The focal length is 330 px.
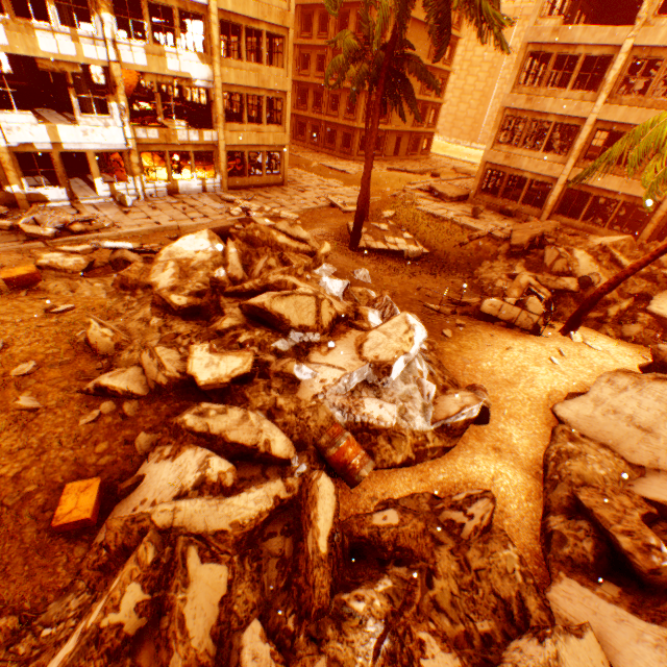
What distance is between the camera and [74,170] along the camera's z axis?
20141 mm

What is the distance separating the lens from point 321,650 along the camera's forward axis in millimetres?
3270

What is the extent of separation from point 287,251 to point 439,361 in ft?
19.7

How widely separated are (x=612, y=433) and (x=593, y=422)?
356mm

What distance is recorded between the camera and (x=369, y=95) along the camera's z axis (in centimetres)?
1366

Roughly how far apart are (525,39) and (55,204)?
26.2 m

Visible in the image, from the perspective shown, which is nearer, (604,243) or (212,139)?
(604,243)

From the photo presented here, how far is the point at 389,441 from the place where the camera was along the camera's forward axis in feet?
19.1

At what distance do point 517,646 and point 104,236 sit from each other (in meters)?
16.7

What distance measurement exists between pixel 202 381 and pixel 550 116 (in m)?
23.8

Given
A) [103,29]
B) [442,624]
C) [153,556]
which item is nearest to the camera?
[153,556]

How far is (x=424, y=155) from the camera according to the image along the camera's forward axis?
4441 centimetres

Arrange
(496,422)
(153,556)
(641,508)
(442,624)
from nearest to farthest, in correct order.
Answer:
(153,556), (442,624), (641,508), (496,422)

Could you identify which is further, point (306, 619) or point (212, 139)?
point (212, 139)

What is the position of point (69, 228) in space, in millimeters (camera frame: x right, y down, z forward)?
(-10756, -4264, 13578)

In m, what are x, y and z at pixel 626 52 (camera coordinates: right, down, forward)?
(14.16, -13.55, 16.09)

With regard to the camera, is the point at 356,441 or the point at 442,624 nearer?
the point at 442,624

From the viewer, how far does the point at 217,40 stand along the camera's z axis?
17.2 meters

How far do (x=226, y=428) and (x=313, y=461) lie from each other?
1.42m

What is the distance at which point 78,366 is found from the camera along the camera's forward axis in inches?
254

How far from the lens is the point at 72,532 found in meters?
4.02

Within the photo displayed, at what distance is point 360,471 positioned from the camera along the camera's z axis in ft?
16.2

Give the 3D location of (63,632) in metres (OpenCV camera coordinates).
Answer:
(-2.58, 2.84, 3.18)
